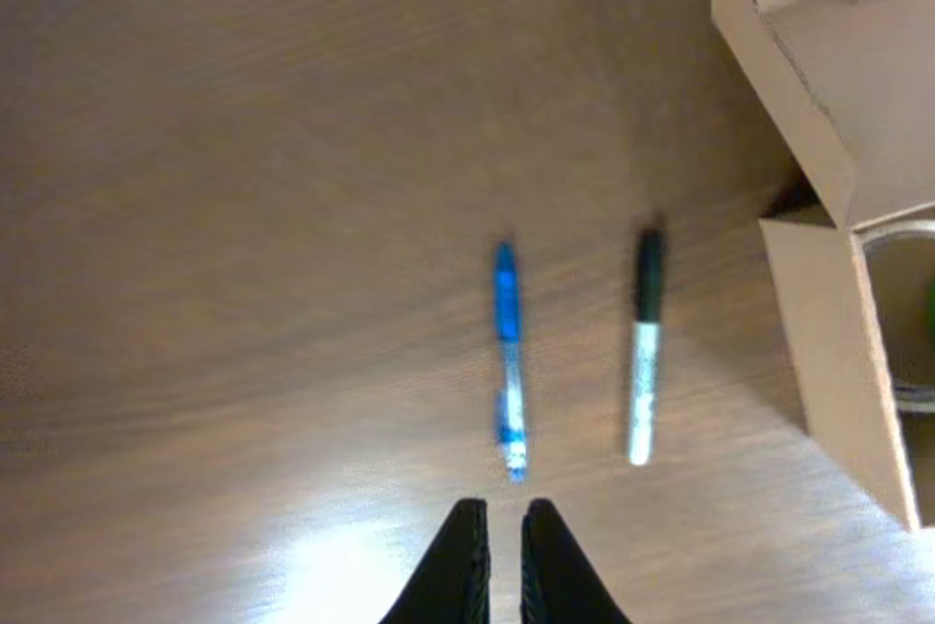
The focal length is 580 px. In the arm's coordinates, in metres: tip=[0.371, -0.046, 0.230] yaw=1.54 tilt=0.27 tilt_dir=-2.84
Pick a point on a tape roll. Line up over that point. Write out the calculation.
Tape roll: at (921, 399)
Where the gripper would land: (554, 298)
Offset right in the picture ≈ 0.175 m
Offset up in the picture ≈ -0.036 m
Picture right, in the arm's axes = (cos(yaw), sin(yaw)) = (cos(1.54), sin(1.54)) = (0.031, 1.000)
Picture up, in the arm's axes = (-sin(yaw), cos(yaw)) = (-1.000, 0.031)
Move = offset right * picture right + offset up * picture up = 0.175 * (0.031, 1.000) + (-0.036) * (-1.000, 0.031) = (0.041, 0.174) m
Target = tip + move = (0.371, -0.046) + (0.041, 0.174) = (0.412, 0.128) m
Distance to move = sqrt(0.041^2 + 0.174^2) = 0.179 m
Lined up already (within 0.02 m)? 0.179 >= 0.02, so no
